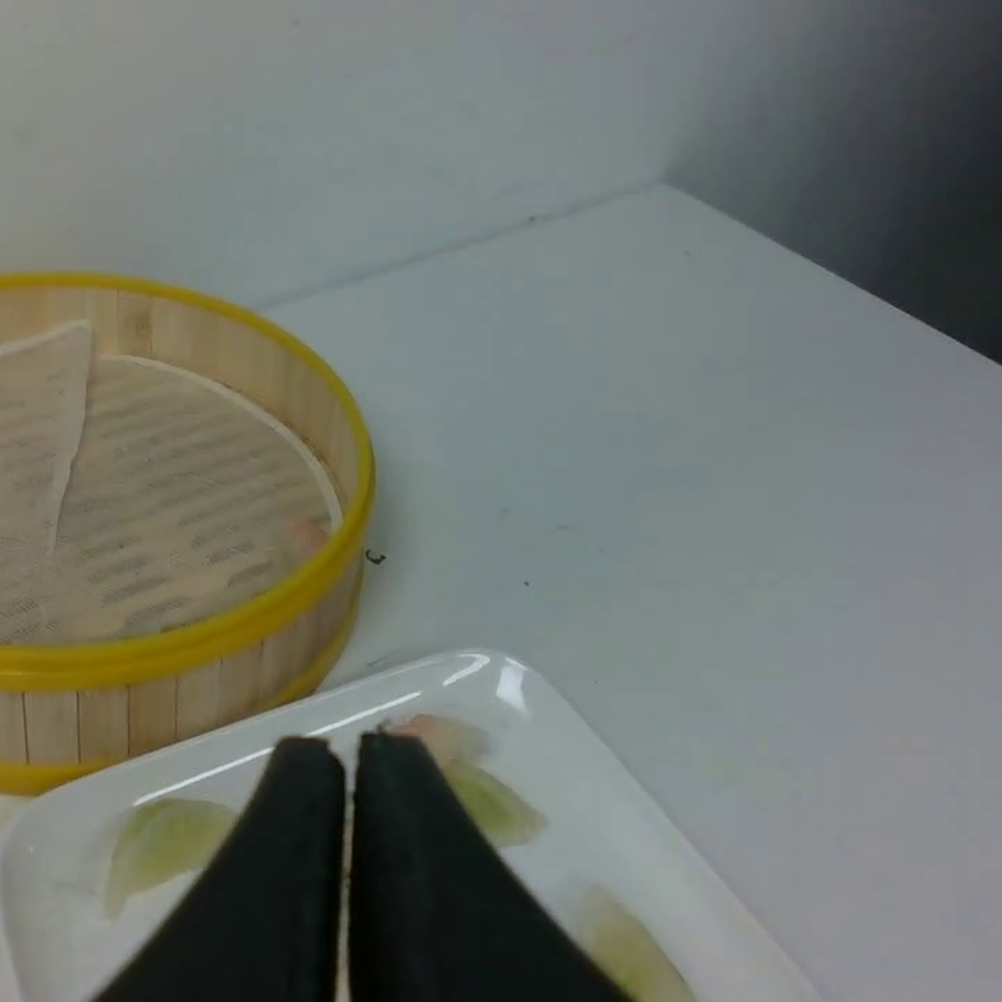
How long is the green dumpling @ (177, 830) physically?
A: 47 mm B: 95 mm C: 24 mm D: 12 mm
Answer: A: 47 mm
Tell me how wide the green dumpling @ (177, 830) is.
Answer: 27 mm
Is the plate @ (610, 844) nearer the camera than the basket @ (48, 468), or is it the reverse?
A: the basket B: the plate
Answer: B: the plate
